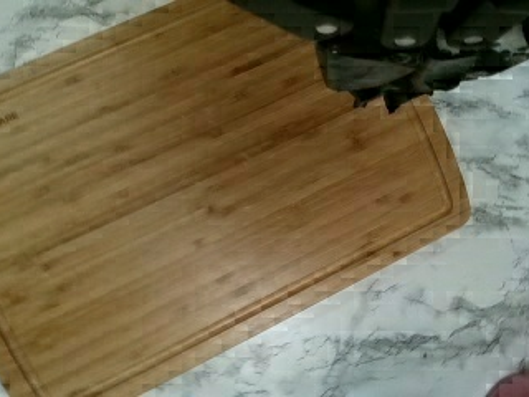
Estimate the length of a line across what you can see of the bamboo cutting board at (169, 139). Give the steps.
Physical size ≈ 29.2 cm
Edge pixels: (121, 26), (252, 333)
Apparent size = √((252 − 121)² + (333 − 26)²) = 334 px
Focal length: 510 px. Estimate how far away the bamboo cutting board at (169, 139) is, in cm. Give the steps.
Depth = focal length × physical size / apparent size = 510 × 29.2 / 334 = 44.6 cm
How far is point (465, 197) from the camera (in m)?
0.453
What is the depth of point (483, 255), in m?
0.464
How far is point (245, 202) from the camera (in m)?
0.434
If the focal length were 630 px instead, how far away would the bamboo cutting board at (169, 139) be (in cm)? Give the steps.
Depth = focal length × physical size / apparent size = 630 × 29.2 / 334 = 55.1 cm
